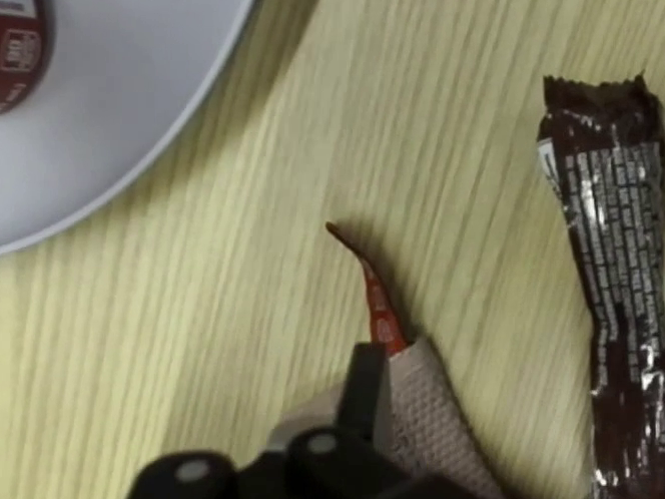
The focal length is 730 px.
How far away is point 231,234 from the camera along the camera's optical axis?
228 mm

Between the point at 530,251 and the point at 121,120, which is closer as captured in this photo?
the point at 530,251

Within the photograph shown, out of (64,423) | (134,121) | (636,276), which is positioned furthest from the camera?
(64,423)

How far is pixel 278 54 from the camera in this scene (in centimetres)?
21.4

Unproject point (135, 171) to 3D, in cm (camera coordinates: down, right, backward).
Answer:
(-2.1, -5.4, -21.8)

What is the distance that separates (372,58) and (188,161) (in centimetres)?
6.3

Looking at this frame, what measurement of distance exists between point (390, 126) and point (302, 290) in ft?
0.180

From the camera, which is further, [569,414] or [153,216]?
[153,216]

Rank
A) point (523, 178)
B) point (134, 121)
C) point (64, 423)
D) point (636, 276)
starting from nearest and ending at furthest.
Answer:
point (636, 276)
point (523, 178)
point (134, 121)
point (64, 423)

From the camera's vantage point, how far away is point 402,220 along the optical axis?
21.0cm

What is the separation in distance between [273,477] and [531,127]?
122 mm

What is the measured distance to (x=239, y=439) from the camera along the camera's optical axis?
23.8cm

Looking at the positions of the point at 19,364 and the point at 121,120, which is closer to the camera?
the point at 121,120

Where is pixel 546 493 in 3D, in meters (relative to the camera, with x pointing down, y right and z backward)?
(0.073, 0.064, -0.209)

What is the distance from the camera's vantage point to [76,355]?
25.1 centimetres

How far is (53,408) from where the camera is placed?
25.7 cm

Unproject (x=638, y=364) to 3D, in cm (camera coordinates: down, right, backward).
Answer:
(2.7, 7.2, -16.5)

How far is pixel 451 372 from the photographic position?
21.3 cm

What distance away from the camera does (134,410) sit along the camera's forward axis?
0.248 metres

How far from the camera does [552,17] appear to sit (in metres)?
0.189

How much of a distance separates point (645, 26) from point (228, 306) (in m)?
0.143

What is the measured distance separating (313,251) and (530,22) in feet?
0.288

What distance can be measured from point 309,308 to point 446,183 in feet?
0.183
